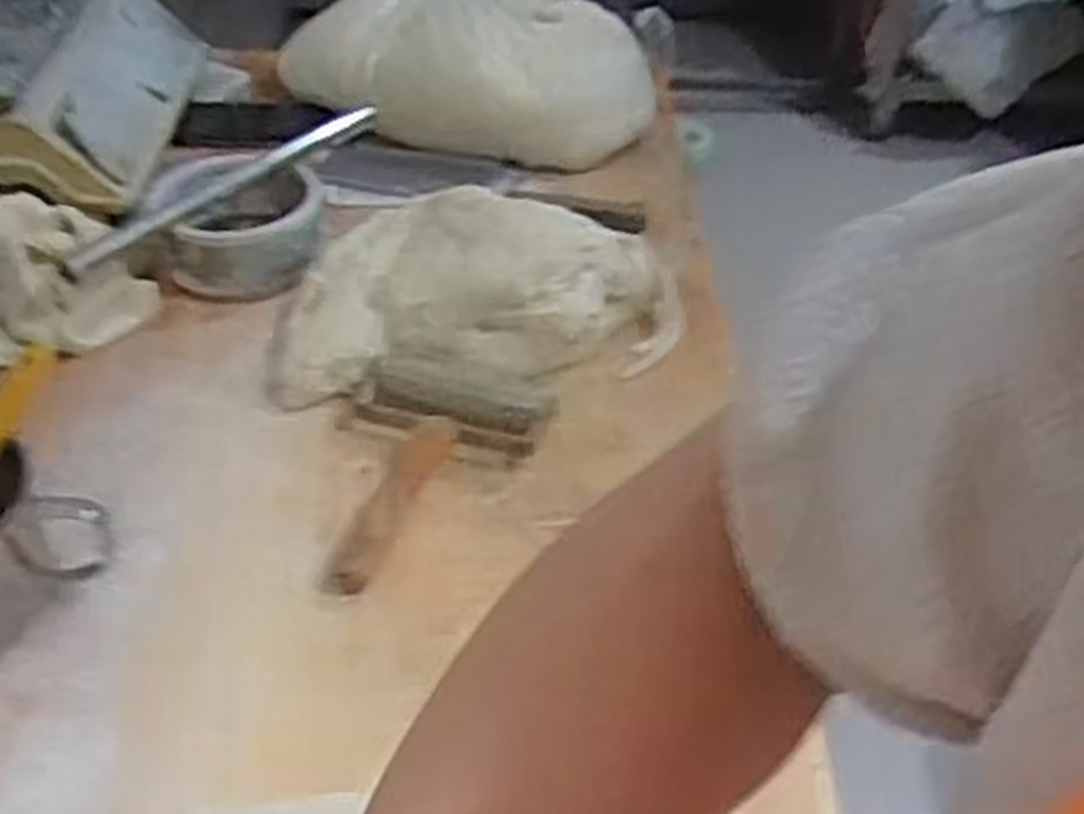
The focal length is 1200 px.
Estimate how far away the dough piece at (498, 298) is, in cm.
88.2
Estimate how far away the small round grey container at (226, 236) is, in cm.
96.1
